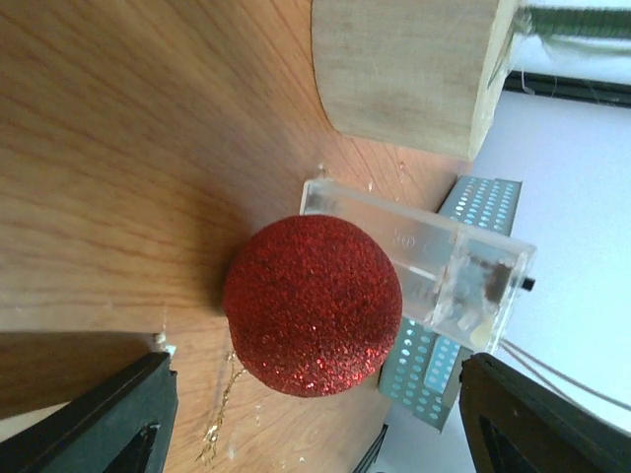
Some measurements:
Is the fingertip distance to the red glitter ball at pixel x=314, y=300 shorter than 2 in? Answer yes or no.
yes

